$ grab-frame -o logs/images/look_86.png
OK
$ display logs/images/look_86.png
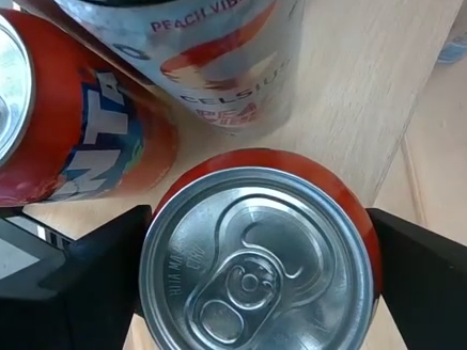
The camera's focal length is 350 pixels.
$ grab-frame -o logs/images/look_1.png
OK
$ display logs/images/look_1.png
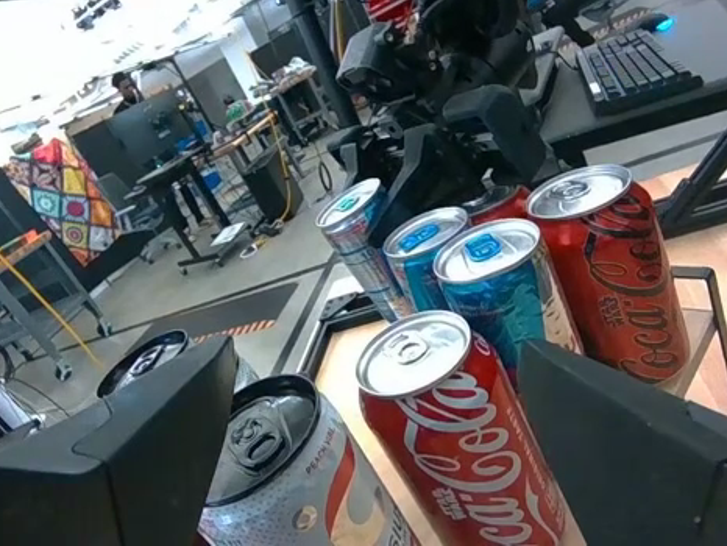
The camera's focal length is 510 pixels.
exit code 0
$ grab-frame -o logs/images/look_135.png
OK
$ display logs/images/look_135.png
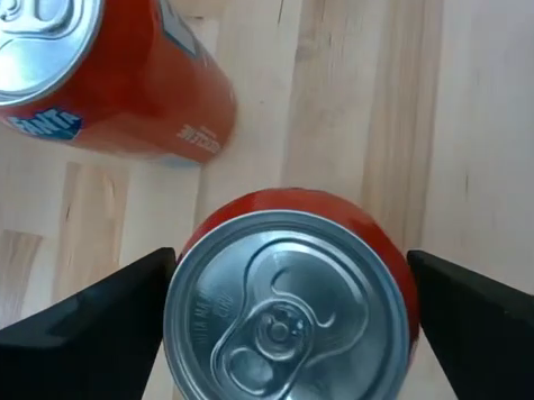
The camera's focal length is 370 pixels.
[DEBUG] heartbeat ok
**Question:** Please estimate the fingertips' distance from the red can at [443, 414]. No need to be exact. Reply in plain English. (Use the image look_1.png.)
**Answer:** Distance from the fingertips to the red can at [443, 414]: 10 cm.

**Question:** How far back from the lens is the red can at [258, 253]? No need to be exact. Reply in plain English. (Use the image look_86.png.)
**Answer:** The red can at [258, 253] sits 8 cm from the camera.

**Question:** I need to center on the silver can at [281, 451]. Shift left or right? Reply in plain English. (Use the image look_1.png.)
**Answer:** In the photo, the silver can at [281, 451] is found to the left of the gripper.

